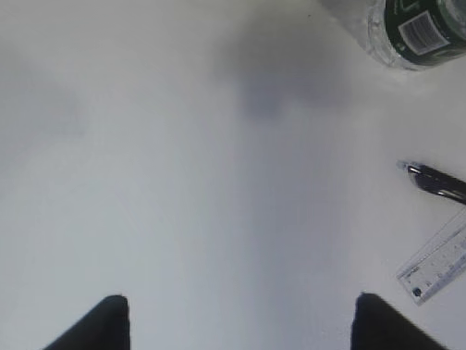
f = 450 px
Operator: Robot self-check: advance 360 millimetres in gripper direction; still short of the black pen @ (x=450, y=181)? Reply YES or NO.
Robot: NO.
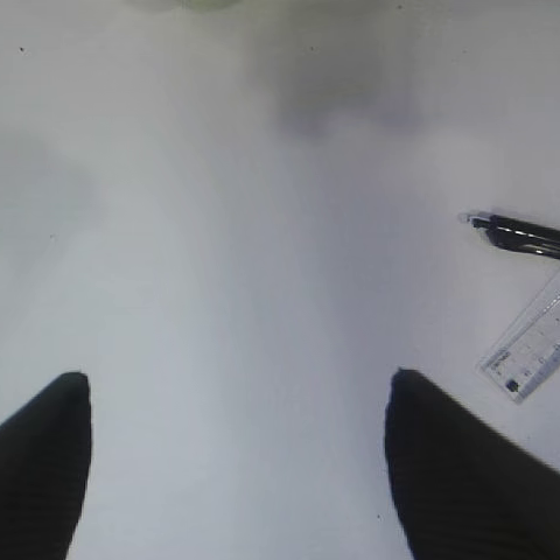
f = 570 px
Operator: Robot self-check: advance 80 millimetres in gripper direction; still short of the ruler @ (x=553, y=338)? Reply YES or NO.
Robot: YES.
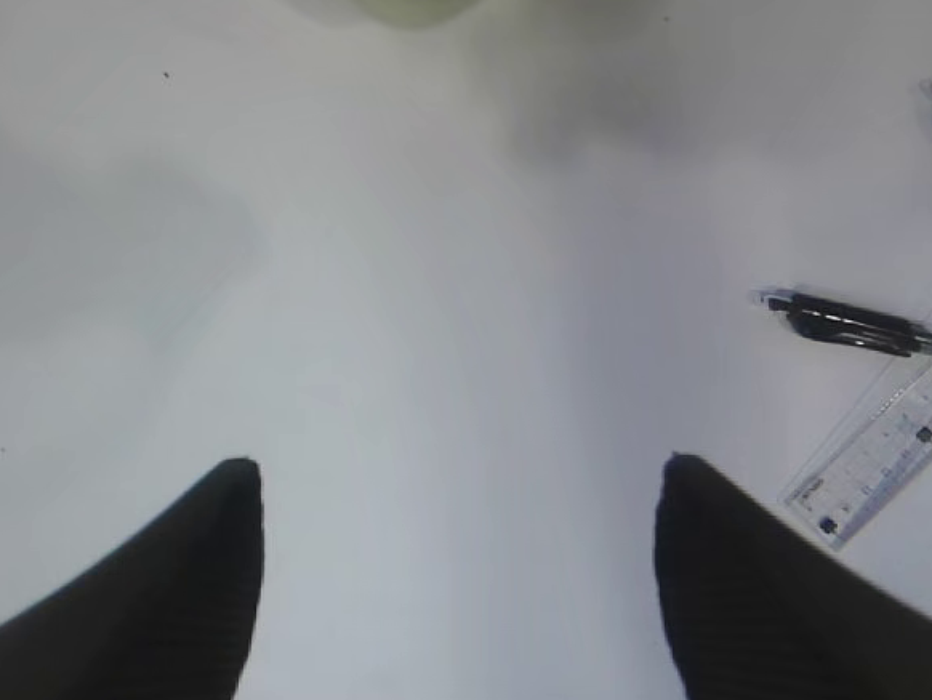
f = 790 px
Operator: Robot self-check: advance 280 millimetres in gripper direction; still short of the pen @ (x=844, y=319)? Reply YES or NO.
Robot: NO.
